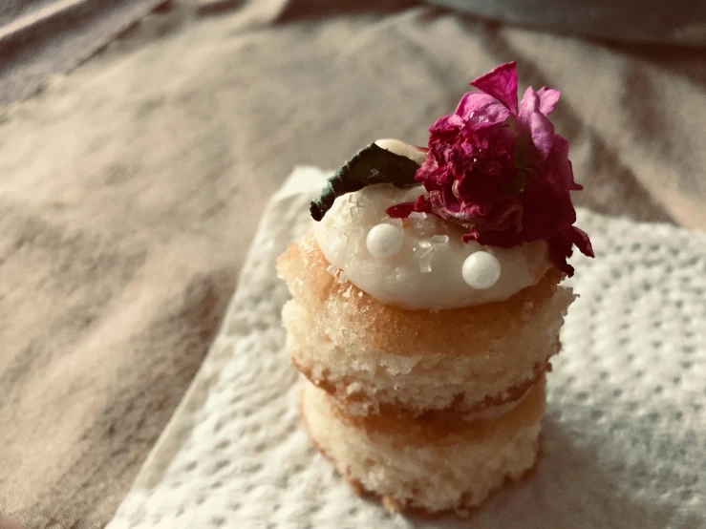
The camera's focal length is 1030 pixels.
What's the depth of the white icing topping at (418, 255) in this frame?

The white icing topping at (418, 255) sits about 0.13m away.

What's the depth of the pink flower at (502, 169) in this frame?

The pink flower at (502, 169) sits about 0.13m away.

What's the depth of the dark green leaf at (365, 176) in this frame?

The dark green leaf at (365, 176) sits about 0.14m away.

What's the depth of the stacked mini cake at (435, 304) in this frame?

The stacked mini cake at (435, 304) sits about 0.13m away.

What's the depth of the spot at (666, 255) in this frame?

The spot at (666, 255) sits about 0.18m away.

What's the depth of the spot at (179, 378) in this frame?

The spot at (179, 378) sits about 0.17m away.

